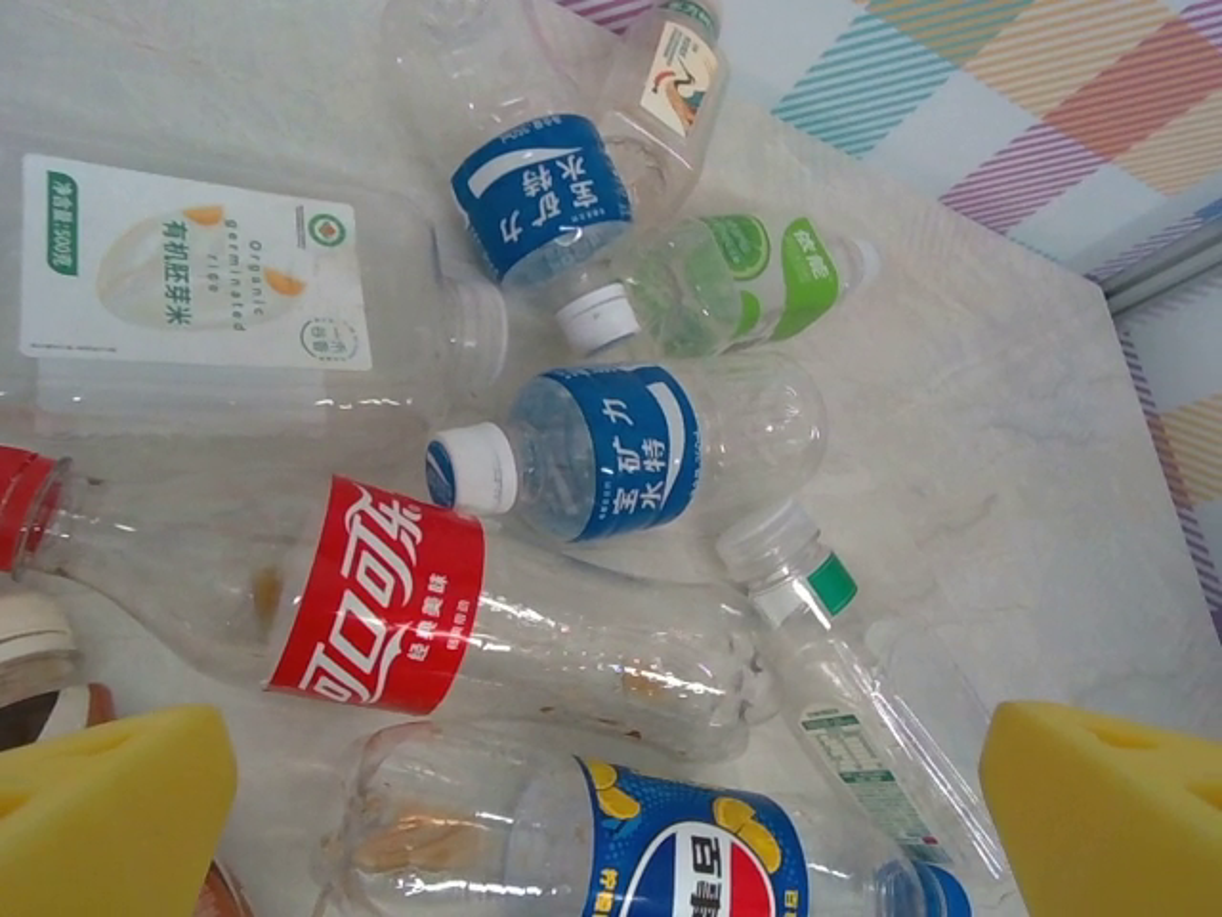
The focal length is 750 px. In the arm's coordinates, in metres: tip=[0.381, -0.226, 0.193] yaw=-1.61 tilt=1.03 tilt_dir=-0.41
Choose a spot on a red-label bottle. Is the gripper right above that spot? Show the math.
Red-label bottle: at (384, 612)
Going straight down, the gripper lands at: (306, 802)
Error right in the picture: about 0.000 m
Error up in the picture: about 0.043 m
Picture right, in the arm's axes = (cos(yaw), sin(yaw)) = (cos(-1.61), sin(-1.61)) = (-0.039, -0.999)
Picture up, in the arm's axes = (-sin(yaw), cos(yaw)) = (0.999, -0.039)
Move = error right * picture right + error up * picture up = 0.000 * (-0.039, -0.999) + 0.043 * (0.999, -0.039) = (0.043, -0.002) m
New position = tip + move = (0.381, -0.226) + (0.043, -0.002) = (0.424, -0.228) m
Length of the move = sqrt(0.043^2 + (-0.002)^2) = 0.043 m
Lined up (within 0.02 m)? 0.043 >= 0.02, so no
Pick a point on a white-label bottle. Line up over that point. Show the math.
White-label bottle: at (193, 268)
Going straight down, the gripper lands at: (306, 802)
Error right in the picture: about -0.064 m
Error up in the picture: about 0.135 m
Picture right, in the arm's axes = (cos(yaw), sin(yaw)) = (cos(-1.61), sin(-1.61)) = (-0.039, -0.999)
Picture up, in the arm's axes = (-sin(yaw), cos(yaw)) = (0.999, -0.039)
Move = error right * picture right + error up * picture up = -0.064 * (-0.039, -0.999) + 0.135 * (0.999, -0.039) = (0.137, 0.059) m
New position = tip + move = (0.381, -0.226) + (0.137, 0.059) = (0.518, -0.167) m
Length of the move = sqrt(0.137^2 + 0.059^2) = 0.149 m
Lined up before the move (within 0.02 m)? 0.149 >= 0.02, so no
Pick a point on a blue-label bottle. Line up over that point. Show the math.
Blue-label bottle: at (611, 449)
Going straight down, the gripper lands at: (306, 802)
Error right in the picture: about 0.066 m
Error up in the picture: about 0.105 m
Picture right, in the arm's axes = (cos(yaw), sin(yaw)) = (cos(-1.61), sin(-1.61)) = (-0.039, -0.999)
Picture up, in the arm's axes = (-sin(yaw), cos(yaw)) = (0.999, -0.039)
Move = error right * picture right + error up * picture up = 0.066 * (-0.039, -0.999) + 0.105 * (0.999, -0.039) = (0.102, -0.070) m
New position = tip + move = (0.381, -0.226) + (0.102, -0.070) = (0.483, -0.296) m
Length of the move = sqrt(0.102^2 + (-0.070)^2) = 0.124 m
Lined up before the move (within 0.02 m)? 0.124 >= 0.02, so no
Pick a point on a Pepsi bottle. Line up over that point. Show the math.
Pepsi bottle: at (707, 862)
Going straight down, the gripper lands at: (306, 802)
Error right in the picture: about 0.101 m
Error up in the picture: about -0.016 m
Picture right, in the arm's axes = (cos(yaw), sin(yaw)) = (cos(-1.61), sin(-1.61)) = (-0.039, -0.999)
Picture up, in the arm's axes = (-sin(yaw), cos(yaw)) = (0.999, -0.039)
Move = error right * picture right + error up * picture up = 0.101 * (-0.039, -0.999) + (-0.016) * (0.999, -0.039) = (-0.020, -0.100) m
New position = tip + move = (0.381, -0.226) + (-0.020, -0.100) = (0.361, -0.326) m
Length of the move = sqrt((-0.020)^2 + (-0.100)^2) = 0.102 m
Lined up before the move (within 0.02 m)? 0.102 >= 0.02, so no
